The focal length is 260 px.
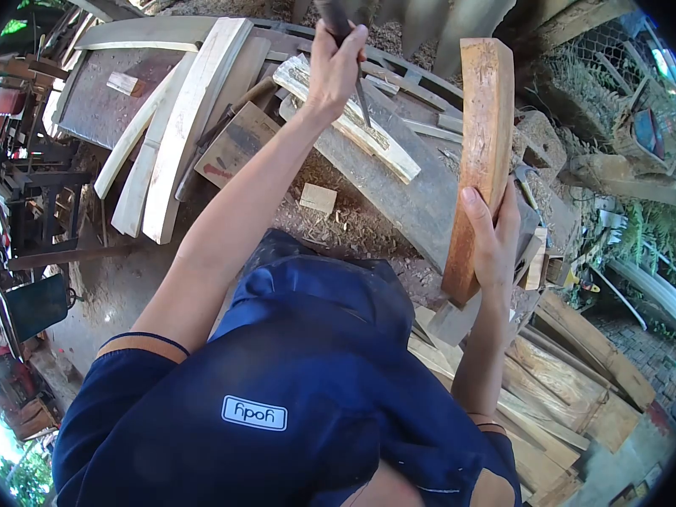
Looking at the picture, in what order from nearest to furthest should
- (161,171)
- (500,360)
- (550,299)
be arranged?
(500,360) → (161,171) → (550,299)

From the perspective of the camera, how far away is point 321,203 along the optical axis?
570 millimetres

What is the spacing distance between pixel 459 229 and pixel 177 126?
0.623 m

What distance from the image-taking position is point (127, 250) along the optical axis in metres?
1.222

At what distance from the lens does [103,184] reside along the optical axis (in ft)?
1.774

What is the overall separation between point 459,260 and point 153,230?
2.266 ft

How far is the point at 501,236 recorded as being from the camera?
22.2cm

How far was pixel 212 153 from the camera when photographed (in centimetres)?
49.9

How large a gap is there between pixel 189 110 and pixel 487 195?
608 mm

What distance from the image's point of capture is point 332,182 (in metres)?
0.578

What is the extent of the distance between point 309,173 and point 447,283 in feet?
1.320

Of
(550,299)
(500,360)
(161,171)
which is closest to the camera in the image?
(500,360)

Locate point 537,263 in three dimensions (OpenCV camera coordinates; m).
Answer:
(0.552, 0.025, 0.563)

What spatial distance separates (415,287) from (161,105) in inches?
32.27

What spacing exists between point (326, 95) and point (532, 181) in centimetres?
63.1

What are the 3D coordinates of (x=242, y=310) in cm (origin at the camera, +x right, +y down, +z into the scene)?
(-11.5, 6.9, 29.5)

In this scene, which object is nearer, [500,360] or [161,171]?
[500,360]

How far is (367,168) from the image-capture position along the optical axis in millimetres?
437

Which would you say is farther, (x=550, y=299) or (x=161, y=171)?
(x=550, y=299)

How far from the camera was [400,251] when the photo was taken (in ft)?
2.012

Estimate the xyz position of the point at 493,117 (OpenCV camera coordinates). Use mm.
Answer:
(137, -119, 175)

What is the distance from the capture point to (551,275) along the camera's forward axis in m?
0.575

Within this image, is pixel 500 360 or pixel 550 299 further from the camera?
pixel 550 299
